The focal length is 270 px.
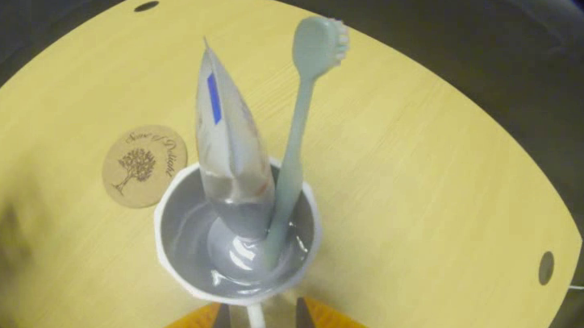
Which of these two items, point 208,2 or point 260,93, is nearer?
point 260,93

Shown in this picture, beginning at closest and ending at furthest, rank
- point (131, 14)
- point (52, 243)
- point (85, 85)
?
point (52, 243), point (85, 85), point (131, 14)

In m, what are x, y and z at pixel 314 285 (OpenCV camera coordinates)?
(0.022, 0.116, 0.197)

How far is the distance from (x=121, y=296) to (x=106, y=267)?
0.118 feet

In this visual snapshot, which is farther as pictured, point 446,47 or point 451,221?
point 446,47

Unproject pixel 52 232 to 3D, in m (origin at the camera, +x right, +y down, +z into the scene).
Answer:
(-0.268, 0.080, 0.188)

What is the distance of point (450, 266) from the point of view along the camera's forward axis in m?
0.21

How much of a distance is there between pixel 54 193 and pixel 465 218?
47.7 centimetres

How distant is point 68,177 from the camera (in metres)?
0.22

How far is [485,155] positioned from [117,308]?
47.8 centimetres

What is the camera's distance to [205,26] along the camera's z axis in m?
0.35

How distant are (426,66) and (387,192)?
11.22 inches

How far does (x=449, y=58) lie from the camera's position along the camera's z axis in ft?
1.08

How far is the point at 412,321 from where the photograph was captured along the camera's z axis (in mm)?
182

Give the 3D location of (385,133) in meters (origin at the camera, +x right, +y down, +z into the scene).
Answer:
(0.107, -0.041, 0.279)

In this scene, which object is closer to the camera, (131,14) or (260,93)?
(260,93)

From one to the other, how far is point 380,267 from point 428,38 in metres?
0.38

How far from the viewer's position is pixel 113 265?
0.606 ft

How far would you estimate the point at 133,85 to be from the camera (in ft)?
0.94

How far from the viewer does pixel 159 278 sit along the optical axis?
186 mm

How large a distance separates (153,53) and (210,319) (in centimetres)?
39.1

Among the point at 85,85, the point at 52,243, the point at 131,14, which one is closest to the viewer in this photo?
the point at 52,243

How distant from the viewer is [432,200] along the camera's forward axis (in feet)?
0.80
